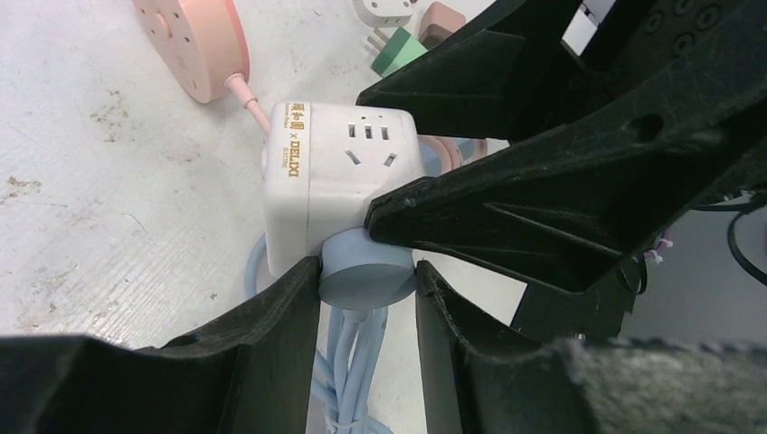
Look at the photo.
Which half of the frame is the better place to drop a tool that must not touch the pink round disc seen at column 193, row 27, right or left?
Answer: right
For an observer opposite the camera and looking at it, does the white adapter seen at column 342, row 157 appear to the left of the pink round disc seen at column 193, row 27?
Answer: yes
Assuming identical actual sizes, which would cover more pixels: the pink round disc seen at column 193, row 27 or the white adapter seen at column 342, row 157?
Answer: the white adapter
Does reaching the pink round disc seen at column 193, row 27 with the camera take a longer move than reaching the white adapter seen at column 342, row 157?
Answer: yes
